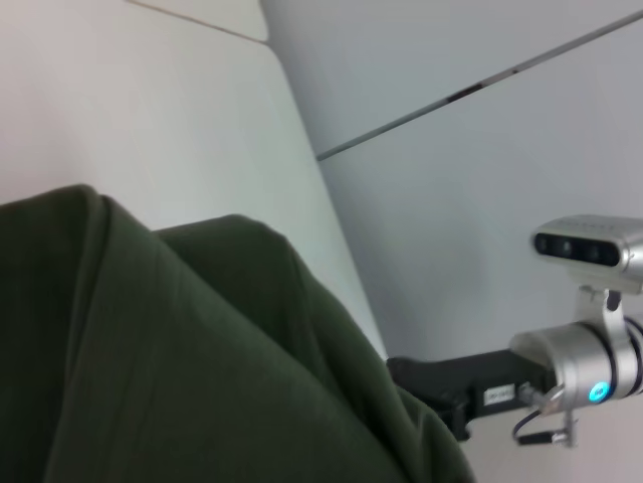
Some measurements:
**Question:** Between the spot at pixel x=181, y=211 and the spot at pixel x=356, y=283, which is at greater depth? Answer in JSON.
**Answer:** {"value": "spot at pixel x=356, y=283"}

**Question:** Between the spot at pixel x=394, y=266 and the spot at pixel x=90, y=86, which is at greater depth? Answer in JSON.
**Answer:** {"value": "spot at pixel x=394, y=266"}

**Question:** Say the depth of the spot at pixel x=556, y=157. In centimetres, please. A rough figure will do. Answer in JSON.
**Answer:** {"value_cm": 62}

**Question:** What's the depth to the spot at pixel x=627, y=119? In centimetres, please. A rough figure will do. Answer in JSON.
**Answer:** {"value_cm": 59}

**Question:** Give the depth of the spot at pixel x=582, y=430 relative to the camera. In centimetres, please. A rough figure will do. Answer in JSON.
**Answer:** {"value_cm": 66}

